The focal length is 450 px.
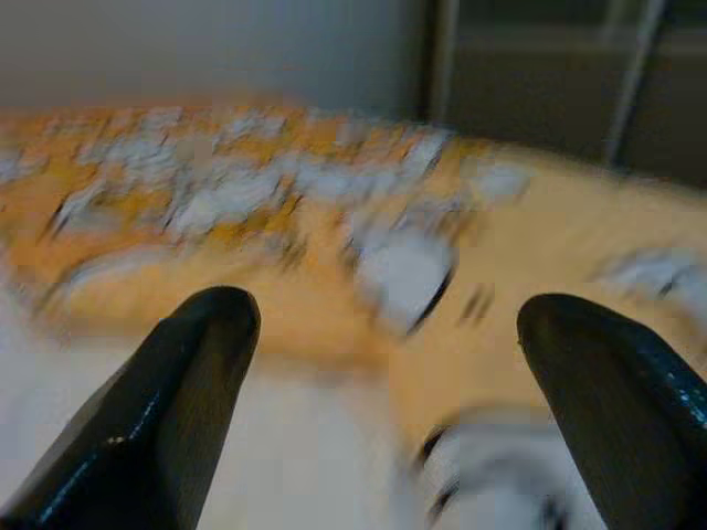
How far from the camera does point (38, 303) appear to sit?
0.402m

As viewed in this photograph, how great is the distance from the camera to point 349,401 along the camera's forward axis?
12.22 inches

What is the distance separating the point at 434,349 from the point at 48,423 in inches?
10.17

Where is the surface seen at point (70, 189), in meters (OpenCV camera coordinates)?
(-0.416, -0.113, 0.652)

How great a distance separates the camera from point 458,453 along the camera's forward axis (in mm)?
261

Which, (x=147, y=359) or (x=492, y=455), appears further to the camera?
(x=492, y=455)

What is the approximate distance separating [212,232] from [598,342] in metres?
0.497

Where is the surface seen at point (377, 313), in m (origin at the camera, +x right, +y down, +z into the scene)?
(0.015, 0.035, 0.339)

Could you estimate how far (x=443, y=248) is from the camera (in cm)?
38.5

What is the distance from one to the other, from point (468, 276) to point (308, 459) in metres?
0.180

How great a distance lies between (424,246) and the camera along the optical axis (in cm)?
39.1

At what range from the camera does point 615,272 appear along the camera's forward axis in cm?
45.6

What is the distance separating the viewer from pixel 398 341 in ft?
1.038

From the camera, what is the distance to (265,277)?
0.404 metres

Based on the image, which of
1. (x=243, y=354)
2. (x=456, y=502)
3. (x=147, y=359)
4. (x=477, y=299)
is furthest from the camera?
(x=477, y=299)

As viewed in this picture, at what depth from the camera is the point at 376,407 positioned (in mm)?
303

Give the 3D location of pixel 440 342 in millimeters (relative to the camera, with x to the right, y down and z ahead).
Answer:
(57, 53, 312)

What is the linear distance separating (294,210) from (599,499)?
537mm

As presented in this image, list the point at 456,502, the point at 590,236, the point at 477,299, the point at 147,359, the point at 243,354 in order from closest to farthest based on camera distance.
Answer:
the point at 147,359
the point at 243,354
the point at 456,502
the point at 477,299
the point at 590,236

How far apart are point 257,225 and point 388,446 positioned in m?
0.337

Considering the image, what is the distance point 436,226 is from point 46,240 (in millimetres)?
440

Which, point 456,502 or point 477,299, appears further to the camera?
point 477,299
